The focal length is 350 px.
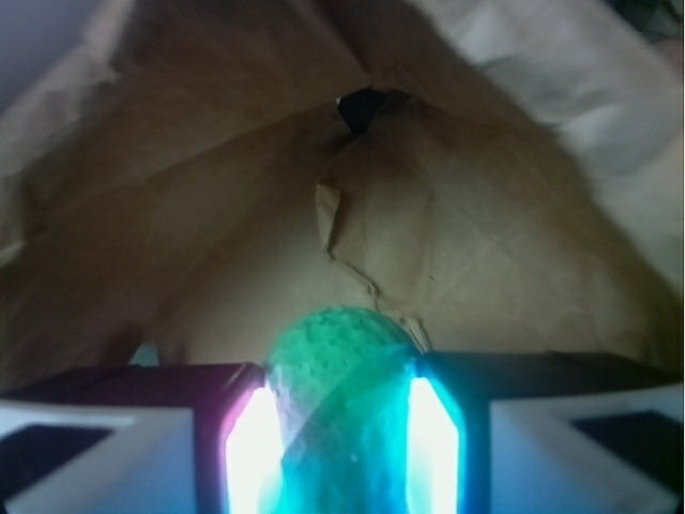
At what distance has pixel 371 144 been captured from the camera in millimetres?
171

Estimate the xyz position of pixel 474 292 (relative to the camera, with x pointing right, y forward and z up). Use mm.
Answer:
(67, 157, -14)

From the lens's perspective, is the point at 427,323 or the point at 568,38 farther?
the point at 427,323

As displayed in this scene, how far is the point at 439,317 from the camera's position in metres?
0.161

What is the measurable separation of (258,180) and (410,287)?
92 mm

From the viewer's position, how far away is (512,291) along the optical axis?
0.498 feet

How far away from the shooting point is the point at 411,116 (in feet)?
0.521

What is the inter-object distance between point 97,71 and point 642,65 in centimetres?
9.5

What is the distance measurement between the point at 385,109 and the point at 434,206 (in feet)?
0.164

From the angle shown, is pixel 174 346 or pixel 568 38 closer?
pixel 568 38

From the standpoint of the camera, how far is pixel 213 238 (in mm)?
183

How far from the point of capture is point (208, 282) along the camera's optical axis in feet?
0.627

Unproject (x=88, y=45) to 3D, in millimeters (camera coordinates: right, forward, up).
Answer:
(-45, 62, 41)

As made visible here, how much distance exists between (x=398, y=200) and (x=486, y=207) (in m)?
0.039

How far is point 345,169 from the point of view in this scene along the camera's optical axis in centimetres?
17.6

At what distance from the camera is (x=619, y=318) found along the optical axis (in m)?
0.130

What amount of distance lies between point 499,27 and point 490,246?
0.401 ft

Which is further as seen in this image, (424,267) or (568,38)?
(424,267)

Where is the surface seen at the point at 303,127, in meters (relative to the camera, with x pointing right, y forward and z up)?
(-0.011, 0.170, 0.065)

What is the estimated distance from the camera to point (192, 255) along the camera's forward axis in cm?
18.3
